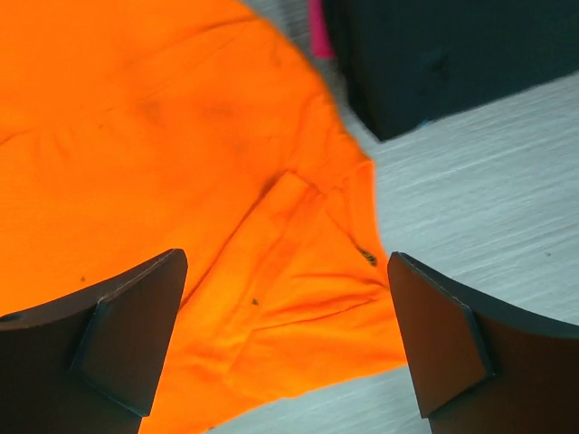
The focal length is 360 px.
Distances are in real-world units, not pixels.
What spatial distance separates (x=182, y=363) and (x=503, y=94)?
30.0 cm

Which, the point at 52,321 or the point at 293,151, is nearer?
the point at 52,321

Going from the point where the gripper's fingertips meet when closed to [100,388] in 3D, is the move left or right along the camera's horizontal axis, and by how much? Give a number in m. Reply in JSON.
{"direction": "left", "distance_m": 0.043}

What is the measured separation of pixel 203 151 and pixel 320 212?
97mm

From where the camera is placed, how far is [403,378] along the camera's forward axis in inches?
12.78

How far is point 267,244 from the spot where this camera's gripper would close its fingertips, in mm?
122

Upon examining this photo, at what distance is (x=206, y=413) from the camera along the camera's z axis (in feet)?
1.006

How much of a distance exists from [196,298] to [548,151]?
0.307 meters

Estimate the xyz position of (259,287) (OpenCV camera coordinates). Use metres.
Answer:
(-0.025, 0.056, 0.278)

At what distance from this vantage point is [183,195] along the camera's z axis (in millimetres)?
258

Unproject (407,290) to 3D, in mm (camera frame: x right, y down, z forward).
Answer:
(41, 26, 126)

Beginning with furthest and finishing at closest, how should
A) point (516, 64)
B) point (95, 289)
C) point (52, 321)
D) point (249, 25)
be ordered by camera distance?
1. point (249, 25)
2. point (516, 64)
3. point (95, 289)
4. point (52, 321)

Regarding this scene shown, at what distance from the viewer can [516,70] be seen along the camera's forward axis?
198mm

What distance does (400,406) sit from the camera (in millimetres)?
333

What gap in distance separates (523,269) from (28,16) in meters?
0.418

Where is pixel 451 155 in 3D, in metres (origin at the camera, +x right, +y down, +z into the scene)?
(0.126, -0.048, 0.277)

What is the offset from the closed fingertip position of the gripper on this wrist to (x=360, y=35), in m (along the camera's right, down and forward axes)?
(0.039, -0.112, 0.033)

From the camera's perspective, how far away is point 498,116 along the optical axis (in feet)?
0.895

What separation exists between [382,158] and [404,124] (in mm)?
73

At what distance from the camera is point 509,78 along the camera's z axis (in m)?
0.199

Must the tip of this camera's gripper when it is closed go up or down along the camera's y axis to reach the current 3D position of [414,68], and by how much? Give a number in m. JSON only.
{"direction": "up", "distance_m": 0.098}

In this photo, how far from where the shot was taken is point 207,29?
0.760 feet

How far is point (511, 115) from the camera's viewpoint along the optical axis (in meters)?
0.274

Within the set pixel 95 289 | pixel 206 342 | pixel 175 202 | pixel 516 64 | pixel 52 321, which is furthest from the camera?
pixel 206 342

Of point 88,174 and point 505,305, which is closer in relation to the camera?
point 505,305

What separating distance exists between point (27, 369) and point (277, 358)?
0.841 ft
